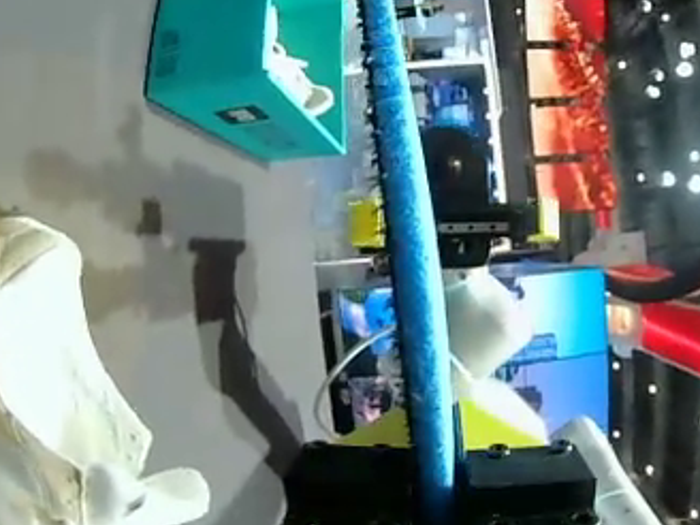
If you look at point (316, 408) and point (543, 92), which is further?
point (543, 92)

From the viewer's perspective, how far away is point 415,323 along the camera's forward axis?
0.083 m

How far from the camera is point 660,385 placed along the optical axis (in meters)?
5.990

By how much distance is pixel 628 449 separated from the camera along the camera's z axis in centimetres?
659.5

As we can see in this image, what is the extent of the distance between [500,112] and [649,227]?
3168 mm

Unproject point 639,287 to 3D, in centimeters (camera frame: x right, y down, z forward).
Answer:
(410.5, 41.1, 554.0)

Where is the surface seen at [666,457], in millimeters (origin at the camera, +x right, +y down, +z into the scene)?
(5095, 3495, 5740)

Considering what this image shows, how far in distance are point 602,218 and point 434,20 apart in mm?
4410

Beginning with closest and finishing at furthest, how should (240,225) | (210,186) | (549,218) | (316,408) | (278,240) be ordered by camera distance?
(549,218)
(210,186)
(240,225)
(278,240)
(316,408)

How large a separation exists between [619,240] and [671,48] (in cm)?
339.4

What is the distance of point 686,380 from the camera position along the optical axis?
5.333 metres

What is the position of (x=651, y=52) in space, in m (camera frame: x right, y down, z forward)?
(4.656, -3.403, 5.447)

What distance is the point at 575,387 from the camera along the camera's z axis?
7.274ft

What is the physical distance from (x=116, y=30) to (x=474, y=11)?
7579 millimetres

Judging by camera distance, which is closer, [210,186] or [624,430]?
[210,186]

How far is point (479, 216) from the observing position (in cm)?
31.8

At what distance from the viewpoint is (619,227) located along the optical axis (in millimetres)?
6654

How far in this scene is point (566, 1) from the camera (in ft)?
20.124

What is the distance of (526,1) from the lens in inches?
247.13

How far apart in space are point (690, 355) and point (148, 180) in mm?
6026

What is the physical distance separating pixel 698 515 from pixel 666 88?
6.984 meters

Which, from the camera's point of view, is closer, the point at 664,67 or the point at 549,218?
the point at 549,218

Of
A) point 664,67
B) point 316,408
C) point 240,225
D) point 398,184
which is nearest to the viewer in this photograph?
point 398,184
